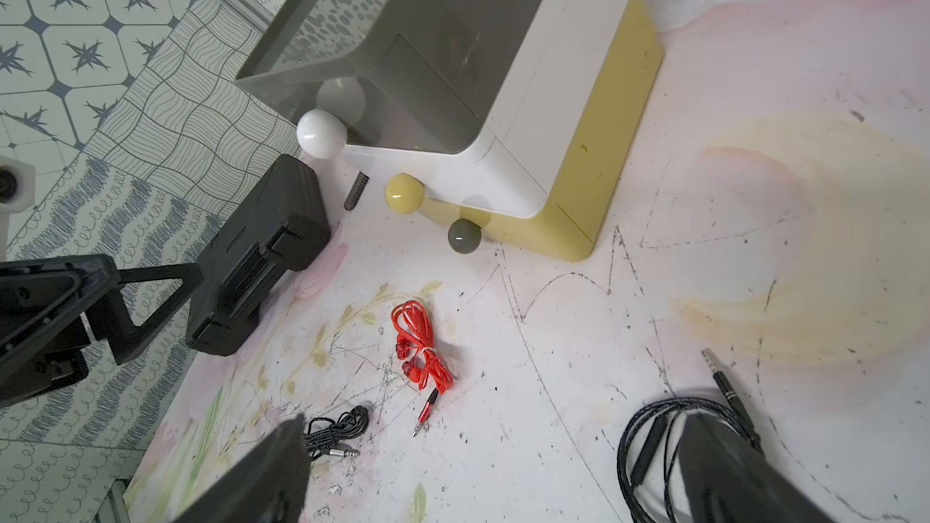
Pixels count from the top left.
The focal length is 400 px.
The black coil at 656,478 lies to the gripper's right.
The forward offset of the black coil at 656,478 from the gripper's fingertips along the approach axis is 7.5 cm.
